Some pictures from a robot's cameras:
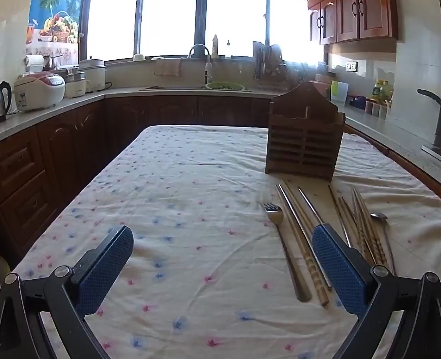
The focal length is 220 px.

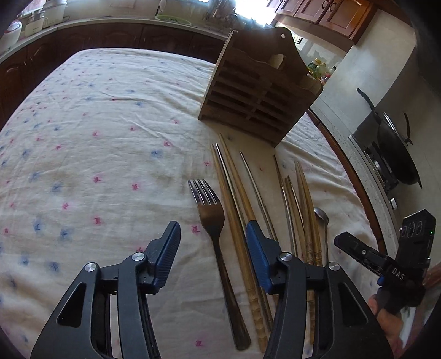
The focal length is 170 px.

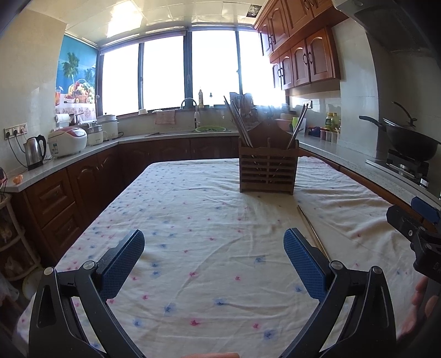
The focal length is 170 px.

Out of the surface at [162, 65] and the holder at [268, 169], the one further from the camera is the surface at [162, 65].
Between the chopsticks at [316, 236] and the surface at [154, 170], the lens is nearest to the chopsticks at [316, 236].
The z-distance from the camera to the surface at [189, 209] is 35 cm.
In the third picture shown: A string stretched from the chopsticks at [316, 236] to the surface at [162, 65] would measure 240 cm.
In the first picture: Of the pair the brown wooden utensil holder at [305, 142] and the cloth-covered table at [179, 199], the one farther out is the brown wooden utensil holder.
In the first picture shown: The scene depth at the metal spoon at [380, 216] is 28 cm.
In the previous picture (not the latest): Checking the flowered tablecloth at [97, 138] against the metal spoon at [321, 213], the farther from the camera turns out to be the metal spoon.
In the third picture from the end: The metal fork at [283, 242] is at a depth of 25 cm.
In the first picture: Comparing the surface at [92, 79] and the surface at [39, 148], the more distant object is the surface at [92, 79].
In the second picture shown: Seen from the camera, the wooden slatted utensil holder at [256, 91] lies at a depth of 20 cm.
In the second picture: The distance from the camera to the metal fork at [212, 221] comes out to 15 cm.
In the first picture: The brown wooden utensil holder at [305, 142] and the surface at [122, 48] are 224 cm apart.
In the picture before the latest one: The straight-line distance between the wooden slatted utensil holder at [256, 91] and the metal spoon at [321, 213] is 20 cm.
